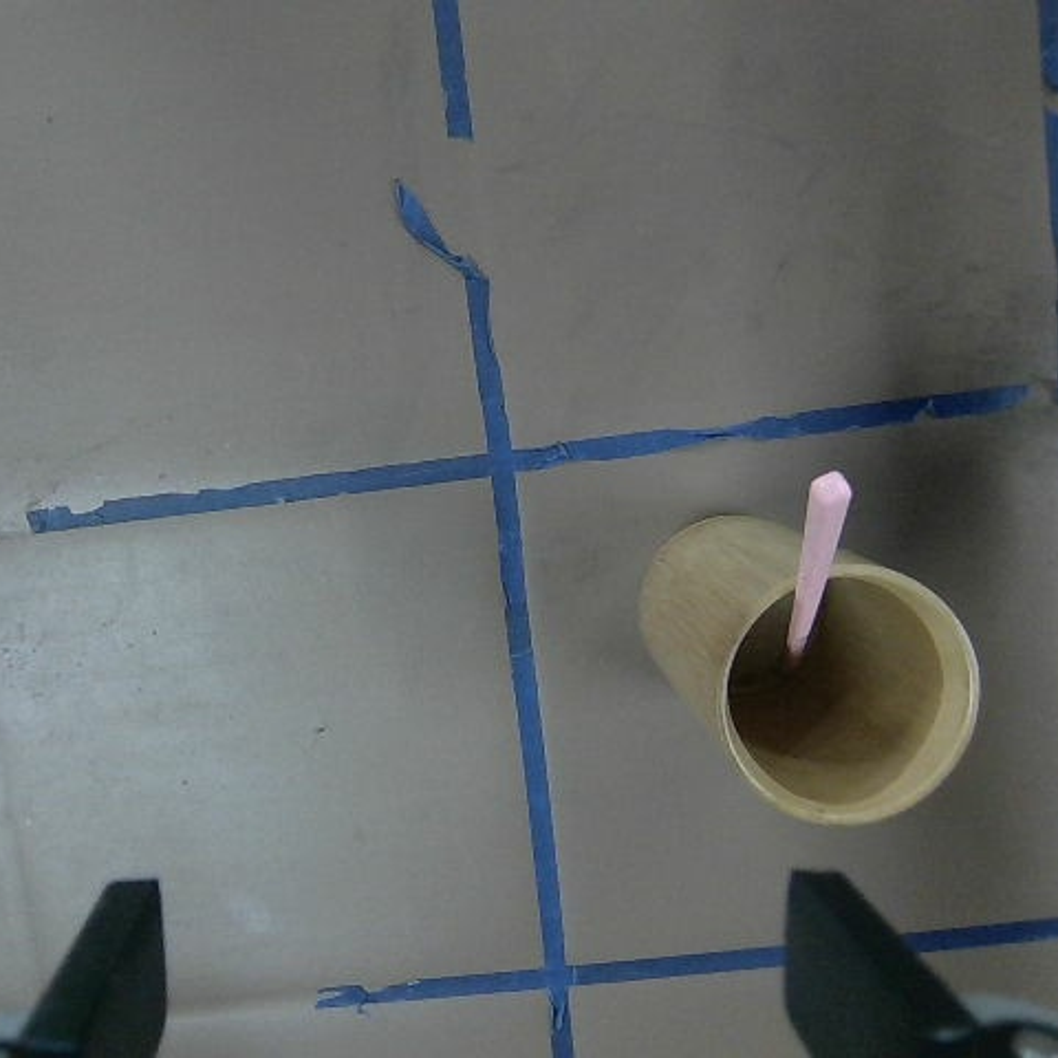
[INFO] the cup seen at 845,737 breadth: 7 cm
